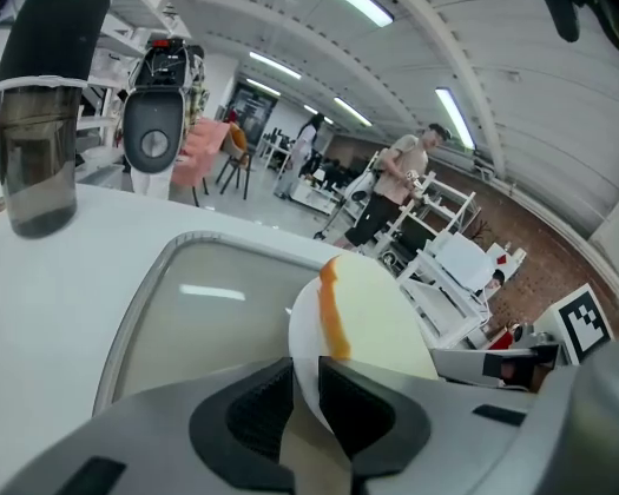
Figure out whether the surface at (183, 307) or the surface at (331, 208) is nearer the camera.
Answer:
the surface at (183, 307)
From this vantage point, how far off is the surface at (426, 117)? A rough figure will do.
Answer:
2.9 m
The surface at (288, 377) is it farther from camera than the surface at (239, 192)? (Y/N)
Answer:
N
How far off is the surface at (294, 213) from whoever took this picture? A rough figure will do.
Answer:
2.9 m
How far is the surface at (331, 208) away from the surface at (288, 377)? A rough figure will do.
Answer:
3.9 m
